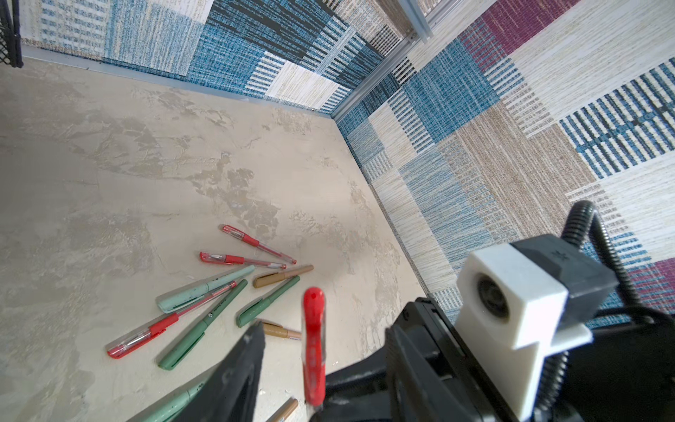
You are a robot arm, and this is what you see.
- Which one is closer up, the spot at (x=373, y=199) or the spot at (x=116, y=75)?
A: the spot at (x=116, y=75) B: the spot at (x=373, y=199)
- A: the spot at (x=116, y=75)
- How far does the spot at (x=524, y=61) lie from the point of view of this shot?
A: 11 cm B: 61 cm C: 34 cm D: 19 cm
- B: 61 cm
- Which is the far one, the spot at (x=165, y=299) or the spot at (x=326, y=200)?
A: the spot at (x=165, y=299) B: the spot at (x=326, y=200)
- B: the spot at (x=326, y=200)
- If I'm looking through this camera, how far away is the spot at (x=441, y=59)?
A: 48 cm B: 157 cm C: 106 cm D: 72 cm
- D: 72 cm
- Please report the distance between the lens and the spot at (x=237, y=260).
A: 19 cm B: 38 cm
- B: 38 cm
- Could you tell me how far apart the spot at (x=524, y=61) and the spot at (x=373, y=199) really are?
A: 36 cm B: 53 cm
- B: 53 cm
- Estimate the real-world distance between the spot at (x=237, y=260) and the spot at (x=441, y=59).
A: 77 cm B: 344 cm C: 209 cm D: 127 cm
- A: 77 cm
